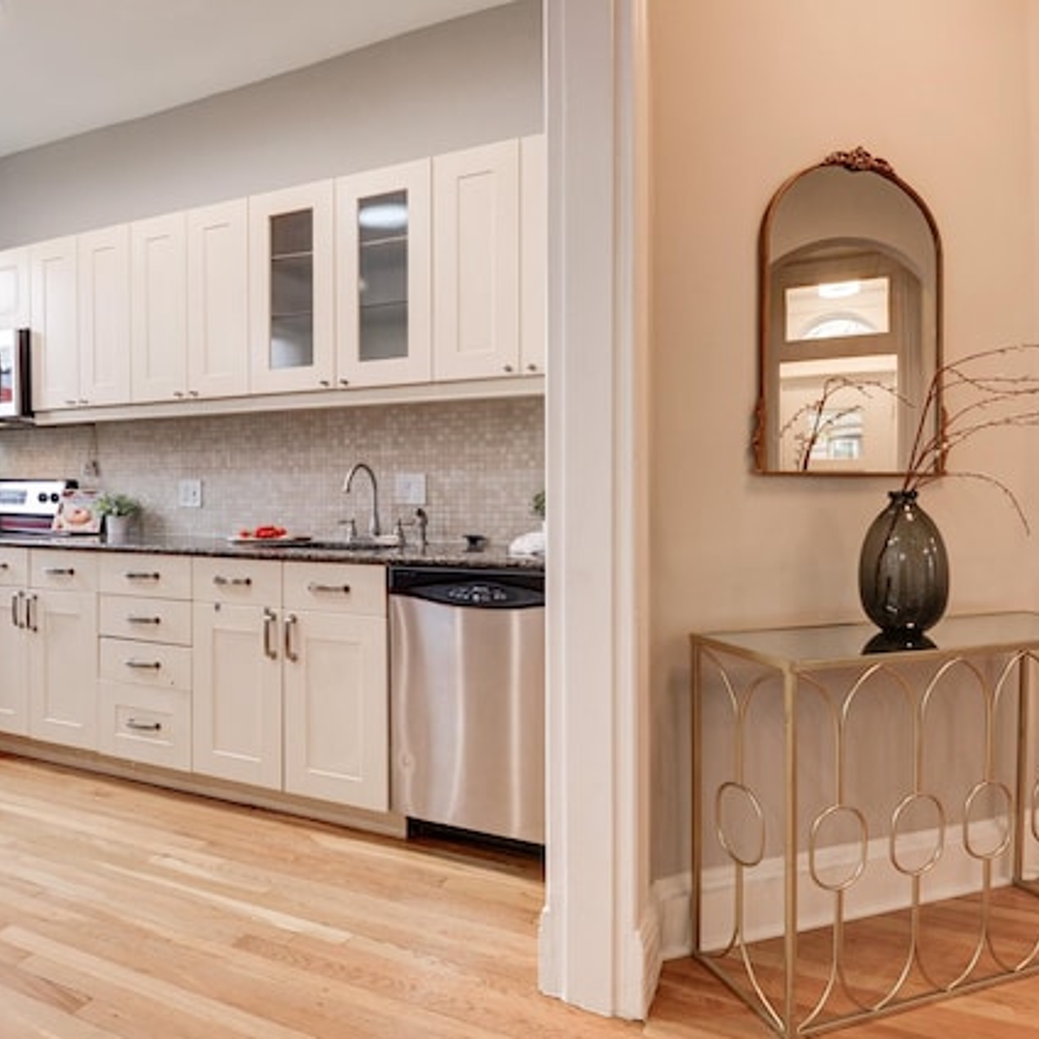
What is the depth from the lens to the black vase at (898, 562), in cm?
192.2
